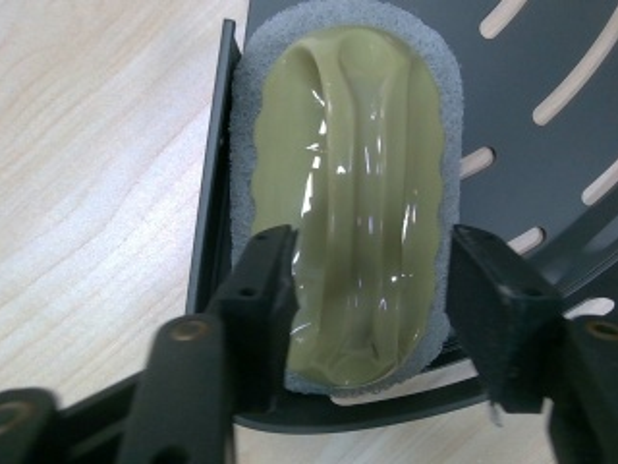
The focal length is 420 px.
Checking: how far is the spot at (331, 370) from my camera right now?

11.4 cm.

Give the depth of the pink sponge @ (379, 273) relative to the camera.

There isn't a pink sponge in this view.

Where in the image can you see a sponge?

(352, 194)

which of the spot at (340, 192) and the spot at (76, 432) does the camera see from farther away

The spot at (340, 192).

